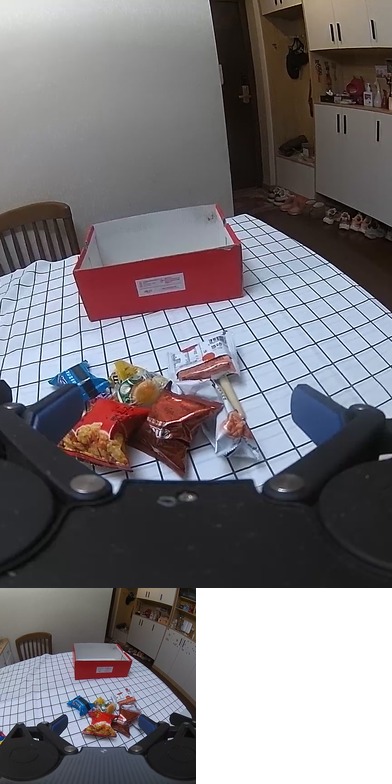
depth to the blue packet near [80, 704]: 380 millimetres.
depth to the checked tablecloth near [33, 684]: 472 millimetres.
depth to the red bag near [100, 724]: 309 millimetres.
